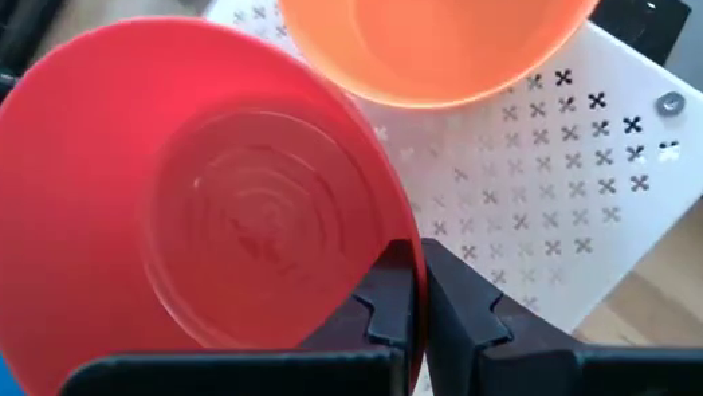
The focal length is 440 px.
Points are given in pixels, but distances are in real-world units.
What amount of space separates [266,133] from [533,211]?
0.11m

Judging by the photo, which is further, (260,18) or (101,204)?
(260,18)

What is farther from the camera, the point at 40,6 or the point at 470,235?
the point at 40,6

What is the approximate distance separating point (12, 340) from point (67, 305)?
0.01 meters

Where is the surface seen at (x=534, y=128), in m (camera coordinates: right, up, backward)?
(0.072, 0.028, -0.167)

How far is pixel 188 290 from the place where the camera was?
15.2cm

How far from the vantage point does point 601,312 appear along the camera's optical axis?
0.969 ft

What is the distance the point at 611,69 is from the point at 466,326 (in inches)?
5.49

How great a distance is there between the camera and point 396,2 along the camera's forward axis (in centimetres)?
16.9

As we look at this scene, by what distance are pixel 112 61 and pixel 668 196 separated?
7.30 inches

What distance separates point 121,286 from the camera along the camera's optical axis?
148 mm

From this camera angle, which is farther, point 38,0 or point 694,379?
point 38,0

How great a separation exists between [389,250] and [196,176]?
7.9 cm

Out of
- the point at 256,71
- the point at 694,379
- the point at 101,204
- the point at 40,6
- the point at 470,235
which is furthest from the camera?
the point at 40,6

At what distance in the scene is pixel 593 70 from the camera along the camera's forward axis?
15.8cm

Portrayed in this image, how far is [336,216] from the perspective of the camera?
13.5 centimetres

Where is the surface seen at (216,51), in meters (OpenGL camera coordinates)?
(-0.035, 0.038, -0.114)

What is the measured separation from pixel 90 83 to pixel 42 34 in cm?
47.3

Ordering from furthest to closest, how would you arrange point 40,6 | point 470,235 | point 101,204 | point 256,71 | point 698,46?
1. point 698,46
2. point 40,6
3. point 470,235
4. point 101,204
5. point 256,71

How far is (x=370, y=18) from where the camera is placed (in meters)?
0.17

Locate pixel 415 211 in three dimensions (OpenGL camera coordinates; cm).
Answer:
(2.8, -0.6, -18.6)

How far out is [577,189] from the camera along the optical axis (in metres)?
0.16

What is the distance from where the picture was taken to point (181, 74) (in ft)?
0.41
